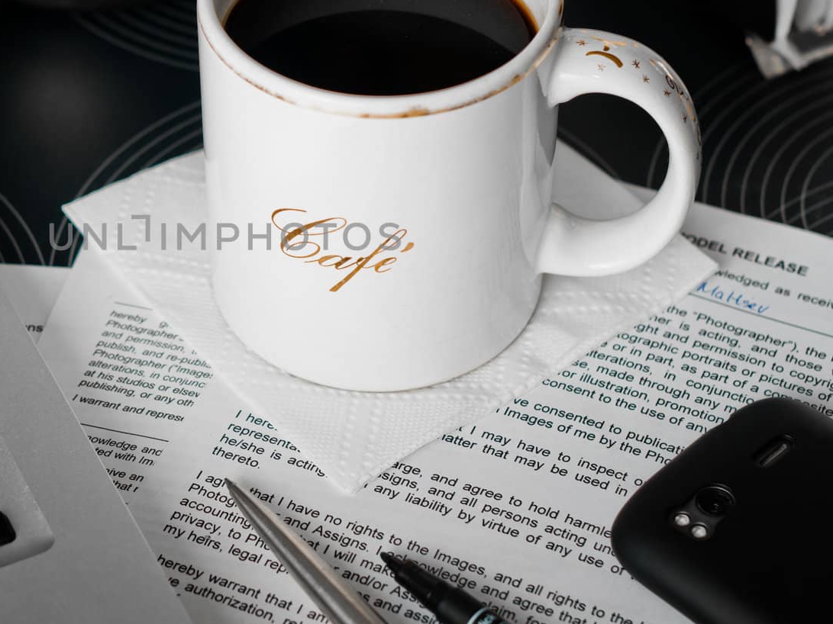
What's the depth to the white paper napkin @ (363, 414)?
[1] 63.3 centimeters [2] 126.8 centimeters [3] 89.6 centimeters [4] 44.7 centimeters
[4]
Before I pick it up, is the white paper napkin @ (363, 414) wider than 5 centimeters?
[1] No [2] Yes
[2]
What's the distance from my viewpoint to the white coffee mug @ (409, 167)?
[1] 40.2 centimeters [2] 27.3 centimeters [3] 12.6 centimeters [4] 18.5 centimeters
[1]
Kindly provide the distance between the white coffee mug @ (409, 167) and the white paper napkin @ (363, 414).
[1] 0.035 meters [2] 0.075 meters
[2]
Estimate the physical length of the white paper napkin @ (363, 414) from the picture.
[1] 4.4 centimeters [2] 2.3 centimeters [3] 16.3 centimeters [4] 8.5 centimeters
[3]
